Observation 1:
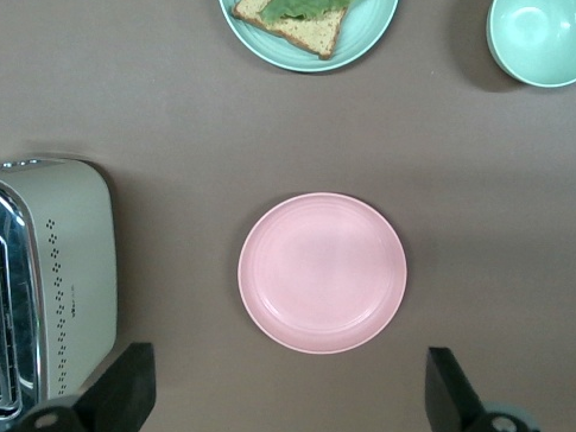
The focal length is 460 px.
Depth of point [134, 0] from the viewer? 51.6 cm.
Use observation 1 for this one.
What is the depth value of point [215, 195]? Estimated at 55.6 cm.
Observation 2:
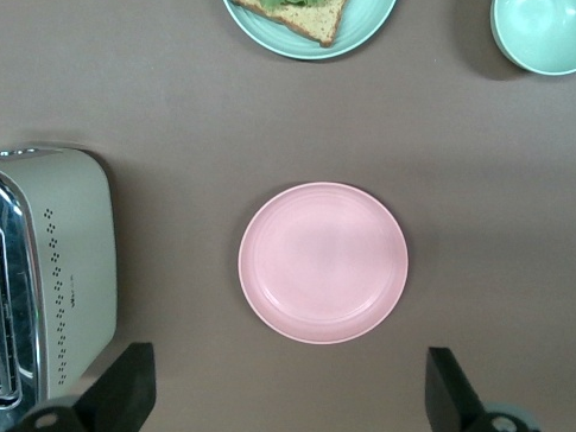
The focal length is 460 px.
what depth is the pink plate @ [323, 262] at Depth: 55.9 cm.
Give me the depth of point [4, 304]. Its depth is about 40.2 cm.
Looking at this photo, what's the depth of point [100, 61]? Maybe 52.4 cm.
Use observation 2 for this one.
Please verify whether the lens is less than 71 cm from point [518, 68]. Yep.
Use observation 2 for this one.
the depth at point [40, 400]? It's roughly 42.2 cm from the lens.
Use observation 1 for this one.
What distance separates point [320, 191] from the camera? Looks like 55.0 cm.
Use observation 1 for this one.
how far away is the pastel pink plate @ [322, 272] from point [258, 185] Just about 13.1 cm.
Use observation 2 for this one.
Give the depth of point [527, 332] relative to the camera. 57.4 cm.
